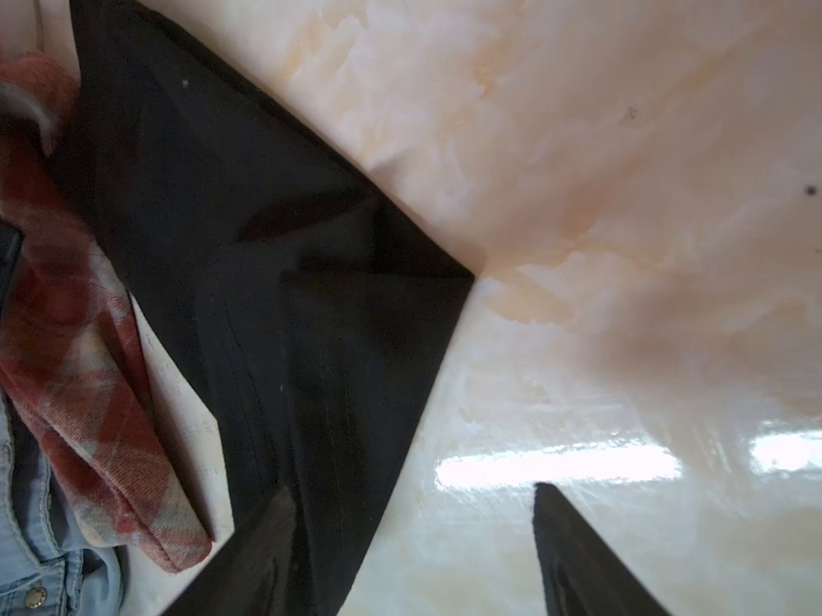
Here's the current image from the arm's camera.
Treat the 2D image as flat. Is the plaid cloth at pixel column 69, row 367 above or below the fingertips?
above
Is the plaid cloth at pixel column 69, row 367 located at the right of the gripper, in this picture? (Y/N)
N
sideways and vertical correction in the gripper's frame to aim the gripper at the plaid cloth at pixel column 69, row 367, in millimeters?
left 248 / down 79
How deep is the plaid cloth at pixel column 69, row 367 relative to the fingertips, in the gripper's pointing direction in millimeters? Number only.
160
